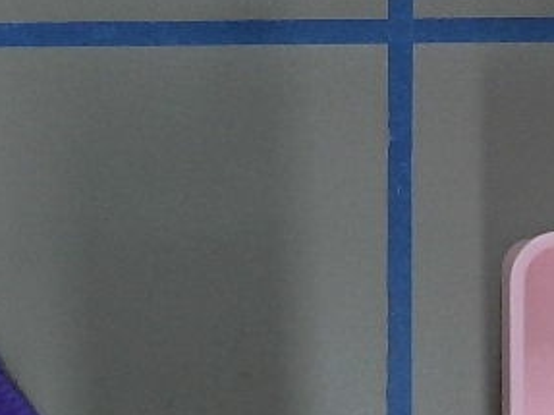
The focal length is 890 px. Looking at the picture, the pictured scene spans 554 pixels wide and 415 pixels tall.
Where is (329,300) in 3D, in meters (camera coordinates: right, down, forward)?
(0.021, 0.037, 0.362)

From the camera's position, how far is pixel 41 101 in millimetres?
377

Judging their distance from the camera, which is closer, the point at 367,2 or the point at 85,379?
the point at 367,2

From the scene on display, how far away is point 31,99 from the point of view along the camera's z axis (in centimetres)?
37.7

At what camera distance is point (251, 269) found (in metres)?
0.366

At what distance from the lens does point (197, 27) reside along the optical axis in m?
0.366

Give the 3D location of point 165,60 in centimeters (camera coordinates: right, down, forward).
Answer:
(-4.5, -6.0, 36.8)

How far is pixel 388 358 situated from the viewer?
359 millimetres

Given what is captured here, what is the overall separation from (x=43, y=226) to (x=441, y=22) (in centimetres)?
18.3

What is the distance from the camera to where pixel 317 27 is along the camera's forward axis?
35.9cm

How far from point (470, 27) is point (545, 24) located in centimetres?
3.0

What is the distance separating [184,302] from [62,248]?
0.181 feet

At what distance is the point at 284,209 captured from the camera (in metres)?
0.364

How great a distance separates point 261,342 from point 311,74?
0.363 feet

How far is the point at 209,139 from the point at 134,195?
0.039 metres

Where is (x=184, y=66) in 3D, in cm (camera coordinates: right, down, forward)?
(-3.8, -5.8, 36.7)

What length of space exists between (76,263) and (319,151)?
110 mm

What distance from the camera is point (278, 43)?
14.23 inches

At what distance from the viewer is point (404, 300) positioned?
1.173ft

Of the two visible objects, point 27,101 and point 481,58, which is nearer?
point 481,58
